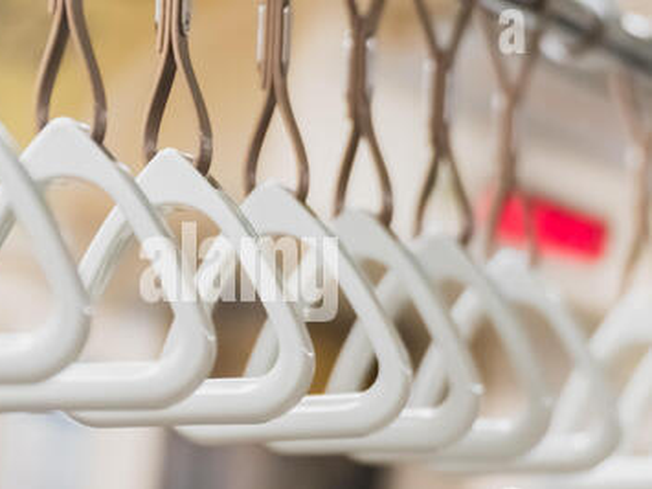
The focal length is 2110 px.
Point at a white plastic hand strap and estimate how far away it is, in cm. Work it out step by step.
Location: (98, 272)
Edges: (72, 122), (123, 405)
Size in pixels = sqrt((123 - 72)**2 + (405 - 122)**2) = 288 px
Actual size ~ 11.5 cm
Distance = focal length * actual size / size in pixels = 2110 * 11.5 / 288 = 84.3 cm
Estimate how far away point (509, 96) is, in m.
1.138
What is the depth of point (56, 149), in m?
0.846
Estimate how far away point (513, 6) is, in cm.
110.8
